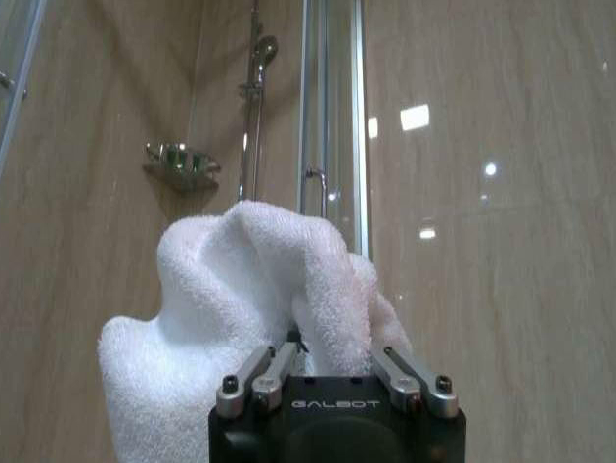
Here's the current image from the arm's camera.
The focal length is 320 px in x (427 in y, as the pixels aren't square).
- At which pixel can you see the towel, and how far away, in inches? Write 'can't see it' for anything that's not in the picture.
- x=238, y=280, 8.2 inches
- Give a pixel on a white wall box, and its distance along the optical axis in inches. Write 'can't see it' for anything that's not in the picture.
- can't see it
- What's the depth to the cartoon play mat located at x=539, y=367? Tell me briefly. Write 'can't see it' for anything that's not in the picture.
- can't see it
